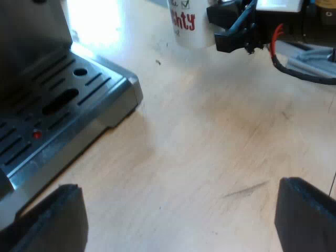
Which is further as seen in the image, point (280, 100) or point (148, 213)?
point (280, 100)

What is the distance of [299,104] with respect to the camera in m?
0.513

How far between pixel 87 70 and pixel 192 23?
0.159m

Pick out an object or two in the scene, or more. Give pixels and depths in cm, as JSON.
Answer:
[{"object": "pale wooden table", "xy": [210, 137], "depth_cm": 45.5}]

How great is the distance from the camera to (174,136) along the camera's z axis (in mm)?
451

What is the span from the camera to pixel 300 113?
0.499m

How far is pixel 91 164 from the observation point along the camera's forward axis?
0.409m

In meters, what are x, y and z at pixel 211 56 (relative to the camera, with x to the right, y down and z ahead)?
(0.071, -0.140, 0.577)

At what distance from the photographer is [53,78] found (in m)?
0.424

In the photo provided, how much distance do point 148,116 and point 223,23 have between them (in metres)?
0.166

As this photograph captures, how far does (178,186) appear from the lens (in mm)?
400

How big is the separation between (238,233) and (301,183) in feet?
0.912

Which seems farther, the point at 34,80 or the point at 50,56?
the point at 50,56

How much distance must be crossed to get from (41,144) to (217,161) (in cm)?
22.1

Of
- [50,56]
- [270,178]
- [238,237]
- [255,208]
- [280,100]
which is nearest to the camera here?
[238,237]

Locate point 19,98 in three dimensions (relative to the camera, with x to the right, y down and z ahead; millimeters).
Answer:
(-189, -44, 397)

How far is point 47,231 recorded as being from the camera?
0.088m

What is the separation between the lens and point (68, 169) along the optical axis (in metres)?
0.402
